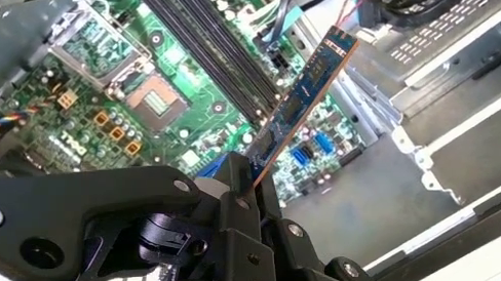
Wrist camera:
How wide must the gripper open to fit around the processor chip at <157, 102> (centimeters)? 4.0
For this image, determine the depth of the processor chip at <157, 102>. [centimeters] 35.1
